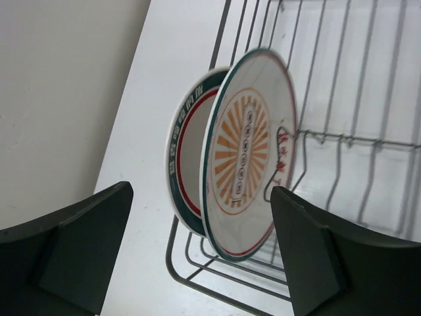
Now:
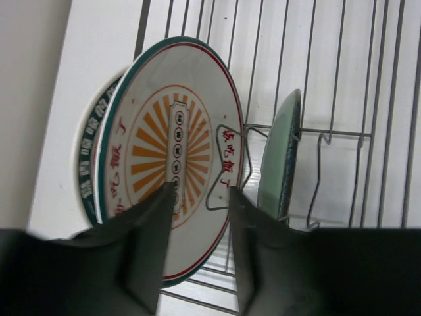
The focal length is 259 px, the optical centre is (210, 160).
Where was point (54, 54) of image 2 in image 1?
[124, 60]
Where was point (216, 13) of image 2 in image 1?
[276, 32]
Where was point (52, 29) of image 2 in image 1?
[126, 39]
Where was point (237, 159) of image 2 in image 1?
[288, 161]
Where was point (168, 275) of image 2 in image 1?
[230, 251]
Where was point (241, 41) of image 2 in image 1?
[298, 56]
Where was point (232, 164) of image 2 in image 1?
[284, 165]
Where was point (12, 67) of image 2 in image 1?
[93, 69]
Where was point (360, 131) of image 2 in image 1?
[410, 141]
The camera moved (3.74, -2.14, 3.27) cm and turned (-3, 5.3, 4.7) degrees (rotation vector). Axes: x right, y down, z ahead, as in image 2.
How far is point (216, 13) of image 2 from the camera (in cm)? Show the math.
Match in image 1: (276, 32)
Lens distortion: small
With the camera's turn undone = (276, 32) rotated by (3, -5.3, -4.7) degrees = (241, 13)
Disparity in x = 241 - 216 = 25 px
Pixels from centre = 241 - 210 = 31 px
Depth = (focal length * move right - pixels from centre * move ahead) / disparity = (259 * 3.74 - 31 * 3.27) / 25 = (968.66 - 101.37) / 25 = 867.29 / 25 = 34.7 cm
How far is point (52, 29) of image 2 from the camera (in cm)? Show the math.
Match in image 1: (126, 39)
Lens distortion: small
With the camera's turn undone = (126, 39) rotated by (3, -5.3, -4.7) degrees = (85, 26)
Disparity in x = 85 - 52 = 33 px
Pixels from centre = 85 - 210 = -125 px
Depth = (focal length * move right - pixels from centre * move ahead) / disparity = (259 * 3.74 - (-125) * 3.27) / 33 = (968.66 - (-408.75)) / 33 = 1377.41 / 33 = 41.7 cm
